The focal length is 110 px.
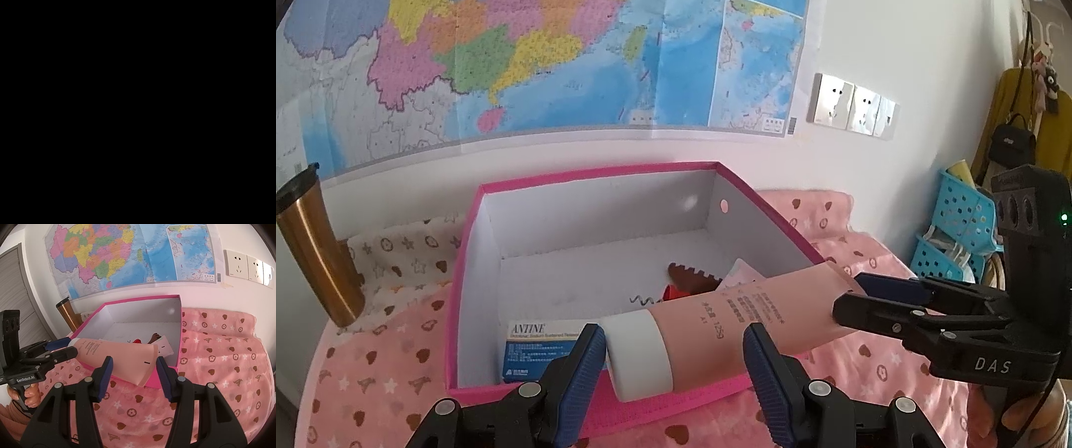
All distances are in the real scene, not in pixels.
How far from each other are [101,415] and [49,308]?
1.25 metres

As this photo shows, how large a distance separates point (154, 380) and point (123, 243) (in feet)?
1.35

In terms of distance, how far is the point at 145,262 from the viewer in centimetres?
29.2

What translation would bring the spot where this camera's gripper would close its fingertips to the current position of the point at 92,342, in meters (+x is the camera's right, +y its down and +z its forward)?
(-0.067, -0.020, 0.032)

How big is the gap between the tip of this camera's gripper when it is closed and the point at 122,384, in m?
0.14

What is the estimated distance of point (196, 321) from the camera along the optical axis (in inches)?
12.22

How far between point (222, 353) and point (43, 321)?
167.7cm

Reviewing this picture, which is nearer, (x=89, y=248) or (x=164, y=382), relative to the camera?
(x=164, y=382)

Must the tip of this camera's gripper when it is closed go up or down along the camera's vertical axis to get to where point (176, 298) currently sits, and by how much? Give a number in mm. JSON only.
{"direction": "up", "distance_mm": 141}

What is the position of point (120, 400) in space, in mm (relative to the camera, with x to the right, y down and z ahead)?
(-31, 156, 206)

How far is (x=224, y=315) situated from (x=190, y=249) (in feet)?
0.76

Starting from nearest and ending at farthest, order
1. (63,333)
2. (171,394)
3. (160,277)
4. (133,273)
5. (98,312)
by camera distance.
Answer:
(171,394) → (160,277) → (133,273) → (98,312) → (63,333)

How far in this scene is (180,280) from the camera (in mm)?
284

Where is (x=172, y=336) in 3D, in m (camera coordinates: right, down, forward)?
(0.117, 0.013, 0.307)

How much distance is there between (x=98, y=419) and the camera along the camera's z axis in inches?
6.67

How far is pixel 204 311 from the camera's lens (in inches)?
11.22

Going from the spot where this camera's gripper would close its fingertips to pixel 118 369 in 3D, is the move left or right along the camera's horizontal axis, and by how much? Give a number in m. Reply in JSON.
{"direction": "left", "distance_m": 0.020}

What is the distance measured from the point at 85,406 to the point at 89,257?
0.51m

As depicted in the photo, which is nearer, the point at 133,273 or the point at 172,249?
the point at 172,249

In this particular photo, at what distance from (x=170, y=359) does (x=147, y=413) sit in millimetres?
142

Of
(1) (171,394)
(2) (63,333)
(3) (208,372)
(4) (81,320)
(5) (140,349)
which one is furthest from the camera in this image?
(2) (63,333)

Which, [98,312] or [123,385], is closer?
[123,385]

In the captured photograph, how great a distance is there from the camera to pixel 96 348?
5.88 inches

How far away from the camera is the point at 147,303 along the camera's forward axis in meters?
0.35

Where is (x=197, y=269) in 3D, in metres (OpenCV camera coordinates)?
(0.190, -0.186, 0.234)

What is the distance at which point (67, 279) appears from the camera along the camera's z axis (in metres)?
0.50

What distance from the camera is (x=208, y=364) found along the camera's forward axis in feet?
0.67
